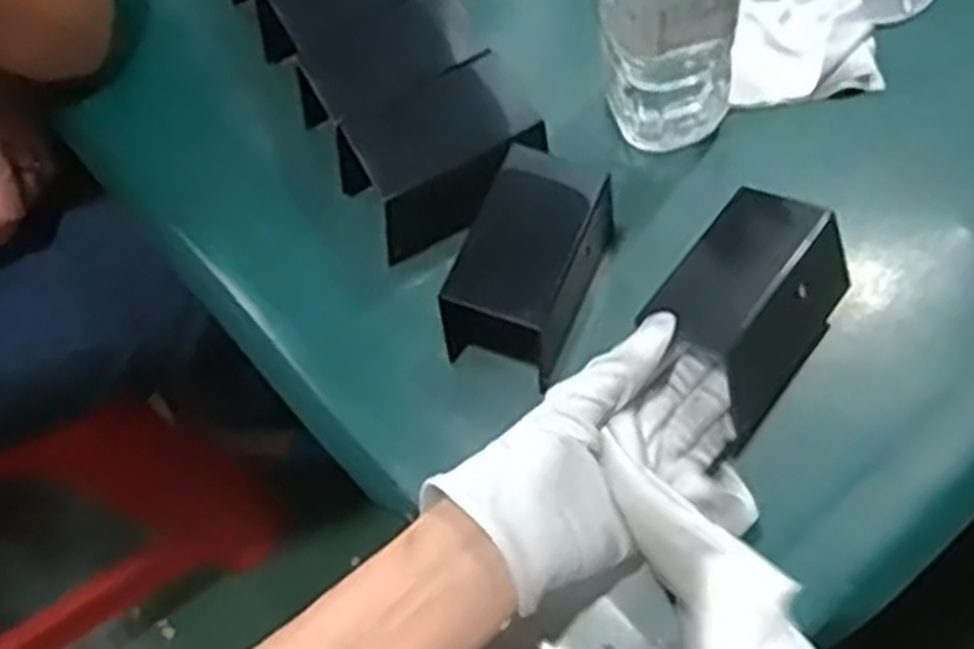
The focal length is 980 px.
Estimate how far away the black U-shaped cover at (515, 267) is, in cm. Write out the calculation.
Edges: (544, 152), (450, 362)
Physical span: about 11.8 cm
Apparent span = sqrt((544 - 450)^2 + (362 - 152)^2) = 230 px
Depth = focal length * physical span / apparent span = 980 * 11.8 / 230 = 50.3 cm
